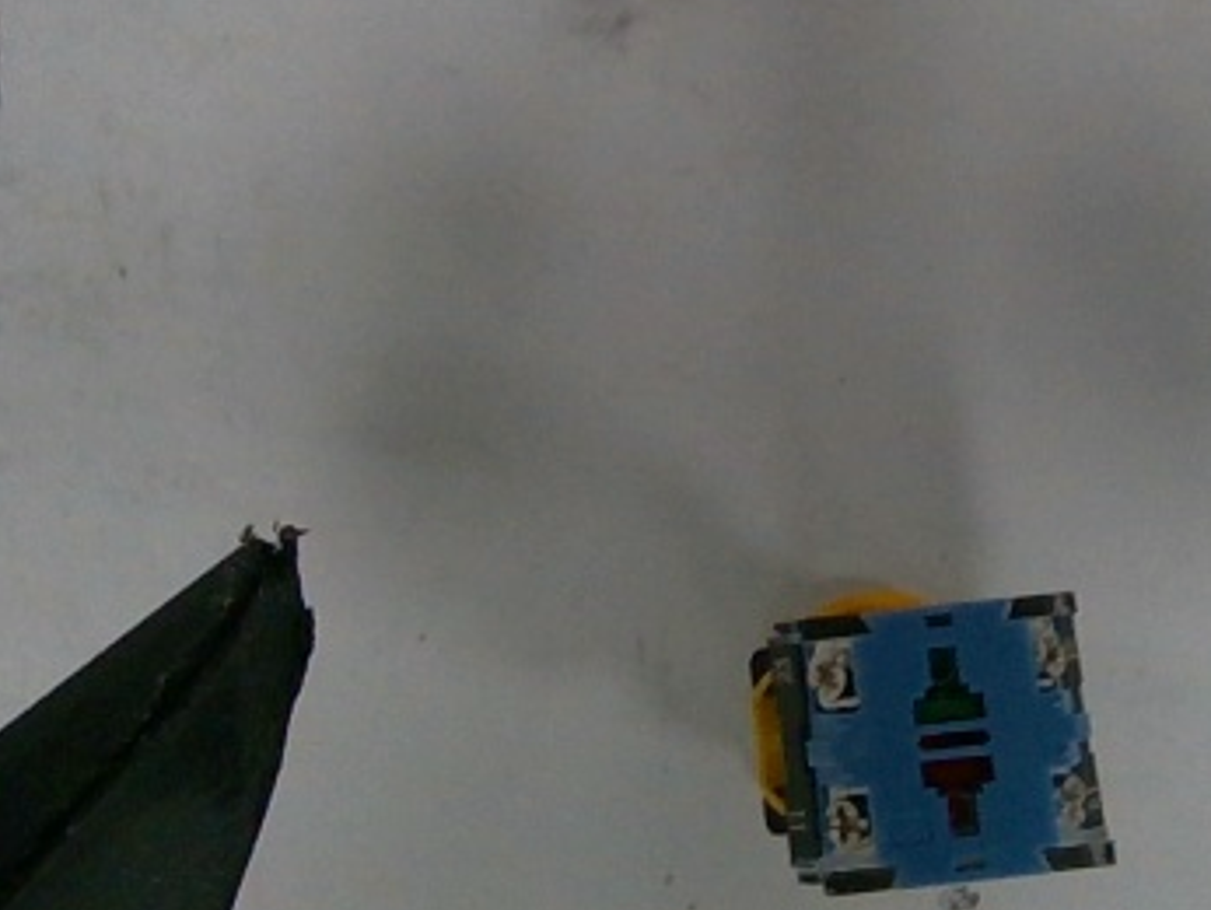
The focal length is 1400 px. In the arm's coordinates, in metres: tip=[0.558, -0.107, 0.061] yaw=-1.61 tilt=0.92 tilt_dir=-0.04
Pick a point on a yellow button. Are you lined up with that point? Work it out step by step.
Yellow button: at (957, 743)
Where the gripper would land if lowered straight down: (789, 659)
Gap right in the image ≈ 0.018 m
Gap up in the image ≈ -0.009 m
Image right, in the arm's axes = (cos(yaw), sin(yaw)) = (cos(-1.61), sin(-1.61)) = (-0.039, -0.999)
Image up, in the arm's axes = (-sin(yaw), cos(yaw)) = (0.999, -0.039)
Move = gap right × image right + gap up × image up = 0.018 × (-0.039, -0.999) + (-0.009) × (0.999, -0.039) = (-0.010, -0.018) m
New position = tip + move = (0.558, -0.107) + (-0.010, -0.018) = (0.548, -0.125) m
Distance to move = √((-0.010)² + (-0.018)²) = 0.021 m
Lined up (within 0.02 m)? 0.021 ≥ 0.02, so no
